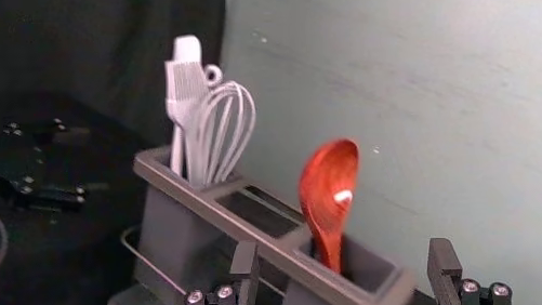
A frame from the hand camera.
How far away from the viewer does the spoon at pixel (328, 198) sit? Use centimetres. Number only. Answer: 29.9
